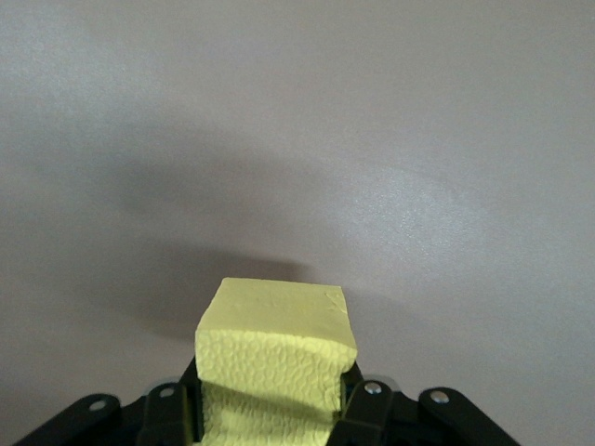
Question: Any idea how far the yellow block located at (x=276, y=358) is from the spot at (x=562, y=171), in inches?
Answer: Estimated: 8.4 inches.

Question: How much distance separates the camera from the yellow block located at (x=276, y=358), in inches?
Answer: 4.7 inches, roughly.

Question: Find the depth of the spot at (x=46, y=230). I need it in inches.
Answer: Approximately 8.7 inches.

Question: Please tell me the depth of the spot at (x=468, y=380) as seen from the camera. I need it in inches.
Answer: 9.2 inches from the camera.

